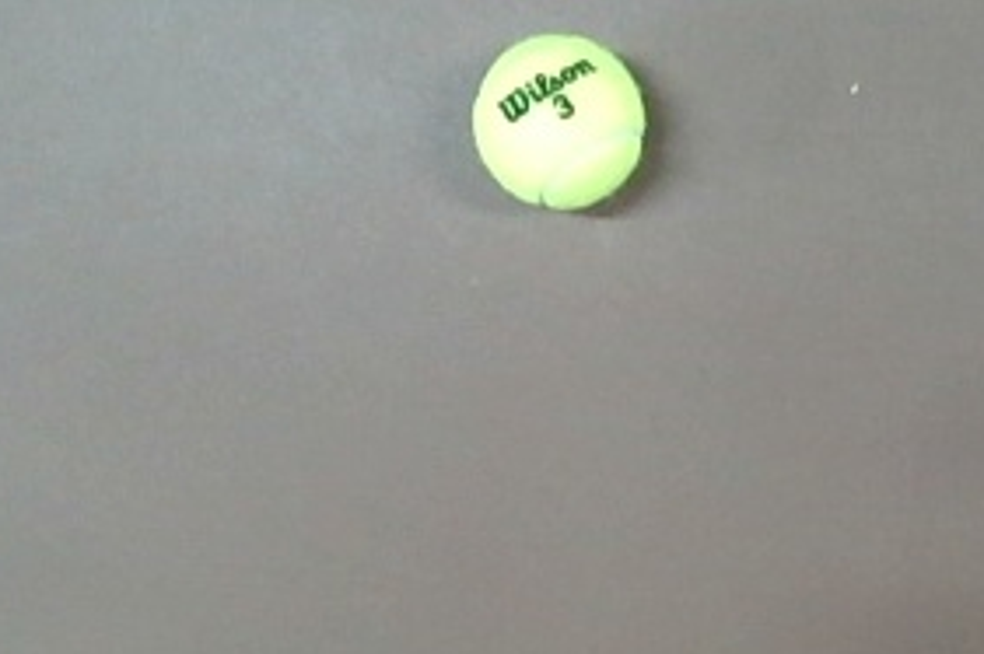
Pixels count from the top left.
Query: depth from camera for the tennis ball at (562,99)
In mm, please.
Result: approx. 522 millimeters
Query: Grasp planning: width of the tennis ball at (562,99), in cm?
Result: approx. 6.6 centimeters
